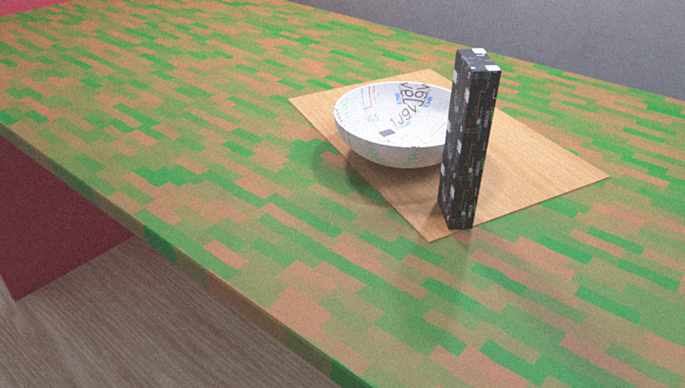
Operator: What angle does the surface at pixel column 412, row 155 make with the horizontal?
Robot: ~77°.
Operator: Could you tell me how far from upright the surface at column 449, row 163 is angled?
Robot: ~0°.
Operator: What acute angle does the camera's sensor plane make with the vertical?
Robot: ~35°.
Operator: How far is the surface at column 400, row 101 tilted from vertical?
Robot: ~32°.
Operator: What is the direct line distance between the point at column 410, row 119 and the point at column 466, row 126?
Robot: ~25.0 cm.
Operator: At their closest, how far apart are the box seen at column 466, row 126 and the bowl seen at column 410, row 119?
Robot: ~2.5 cm.
